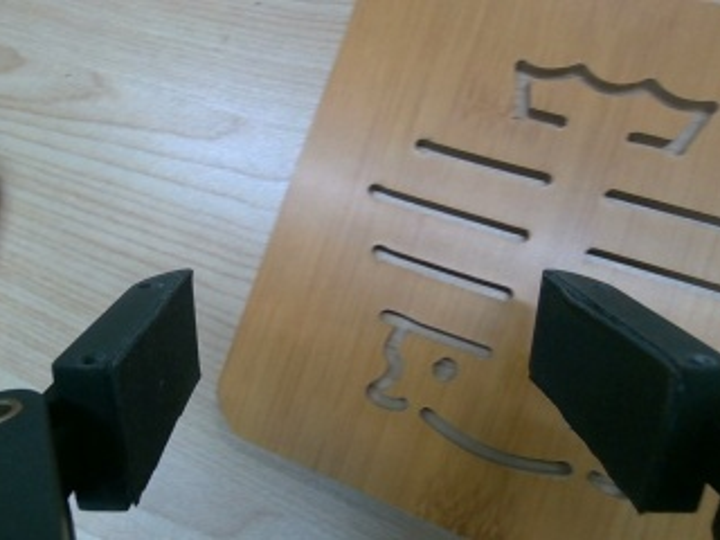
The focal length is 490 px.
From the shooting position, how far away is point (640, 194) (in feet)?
0.40

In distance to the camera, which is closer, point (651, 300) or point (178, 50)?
point (651, 300)

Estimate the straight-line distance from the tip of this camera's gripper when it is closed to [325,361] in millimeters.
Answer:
25

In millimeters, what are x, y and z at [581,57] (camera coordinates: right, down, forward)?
(56, -54, 128)

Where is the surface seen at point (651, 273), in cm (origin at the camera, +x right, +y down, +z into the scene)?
(6.8, 0.1, 12.0)

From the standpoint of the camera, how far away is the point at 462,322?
0.406 ft

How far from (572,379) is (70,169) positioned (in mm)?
149

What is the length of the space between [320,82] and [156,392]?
3.91 inches

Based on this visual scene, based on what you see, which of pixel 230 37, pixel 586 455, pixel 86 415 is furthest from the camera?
pixel 230 37

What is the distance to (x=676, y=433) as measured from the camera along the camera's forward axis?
0.07 m

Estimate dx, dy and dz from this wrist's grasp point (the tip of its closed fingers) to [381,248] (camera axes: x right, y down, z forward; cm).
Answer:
(0.5, -1.2, 1.8)

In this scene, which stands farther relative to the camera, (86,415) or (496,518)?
(496,518)

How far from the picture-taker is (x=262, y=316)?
0.431ft

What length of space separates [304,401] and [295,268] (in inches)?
1.38

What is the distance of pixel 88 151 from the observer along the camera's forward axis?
14.7 centimetres

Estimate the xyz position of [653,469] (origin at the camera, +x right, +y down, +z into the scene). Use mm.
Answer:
(38, 26, 67)

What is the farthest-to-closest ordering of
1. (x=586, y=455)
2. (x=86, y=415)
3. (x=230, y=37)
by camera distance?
1. (x=230, y=37)
2. (x=586, y=455)
3. (x=86, y=415)

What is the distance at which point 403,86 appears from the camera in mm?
134

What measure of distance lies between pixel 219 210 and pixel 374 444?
0.08 m

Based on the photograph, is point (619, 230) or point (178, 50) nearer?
point (619, 230)

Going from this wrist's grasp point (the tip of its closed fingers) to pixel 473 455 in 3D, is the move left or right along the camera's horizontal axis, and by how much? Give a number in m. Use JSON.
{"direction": "right", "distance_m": 0.026}

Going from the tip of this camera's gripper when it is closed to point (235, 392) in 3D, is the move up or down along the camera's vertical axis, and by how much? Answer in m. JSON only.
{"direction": "down", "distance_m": 0.027}

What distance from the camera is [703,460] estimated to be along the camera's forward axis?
0.216 feet

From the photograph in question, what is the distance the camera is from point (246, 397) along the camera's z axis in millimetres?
130

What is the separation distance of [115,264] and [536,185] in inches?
4.71

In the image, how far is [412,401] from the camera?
0.404 feet

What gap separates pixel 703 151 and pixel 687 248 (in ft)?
0.08
